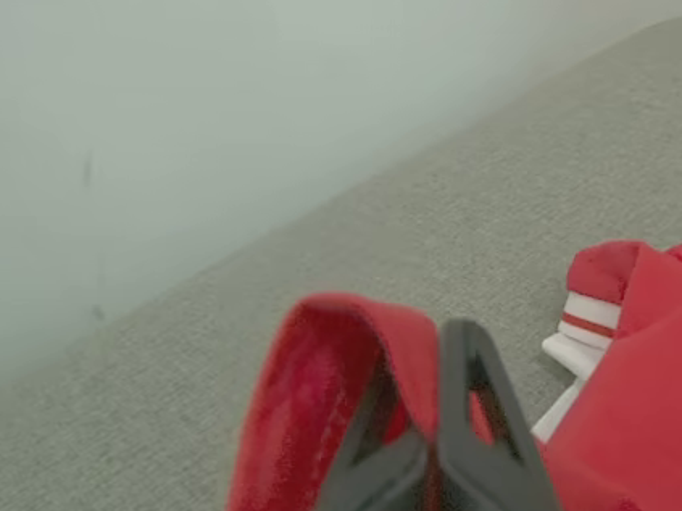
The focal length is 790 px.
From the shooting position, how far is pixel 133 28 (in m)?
0.42

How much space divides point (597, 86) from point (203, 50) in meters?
0.24

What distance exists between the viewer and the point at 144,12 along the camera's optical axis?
0.42 metres

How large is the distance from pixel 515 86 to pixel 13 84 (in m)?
0.38

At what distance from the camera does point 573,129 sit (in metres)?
0.43

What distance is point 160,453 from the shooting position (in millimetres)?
264

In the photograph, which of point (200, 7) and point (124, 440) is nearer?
point (124, 440)

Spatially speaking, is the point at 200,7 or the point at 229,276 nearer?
the point at 229,276

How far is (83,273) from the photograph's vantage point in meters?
0.46

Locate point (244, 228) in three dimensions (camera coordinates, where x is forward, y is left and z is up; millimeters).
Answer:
(519, 63, 17)

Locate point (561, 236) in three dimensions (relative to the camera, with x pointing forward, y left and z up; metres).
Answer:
(0.340, -0.096, 0.008)

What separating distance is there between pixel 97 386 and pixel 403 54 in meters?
0.33

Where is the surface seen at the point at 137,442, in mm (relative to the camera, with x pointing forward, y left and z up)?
(270, 68, -63)

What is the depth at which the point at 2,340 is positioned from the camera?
44.7cm

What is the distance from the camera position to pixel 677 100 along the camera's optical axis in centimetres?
45.0

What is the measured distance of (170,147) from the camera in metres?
0.47

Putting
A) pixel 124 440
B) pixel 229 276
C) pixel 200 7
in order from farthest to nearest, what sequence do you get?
pixel 200 7 > pixel 229 276 > pixel 124 440

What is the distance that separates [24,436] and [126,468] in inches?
1.90

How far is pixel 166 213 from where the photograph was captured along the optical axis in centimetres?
48.0

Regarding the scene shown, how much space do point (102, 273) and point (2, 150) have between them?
9.2 cm

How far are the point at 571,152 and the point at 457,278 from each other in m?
0.13

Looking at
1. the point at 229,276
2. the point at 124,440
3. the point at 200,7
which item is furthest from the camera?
the point at 200,7
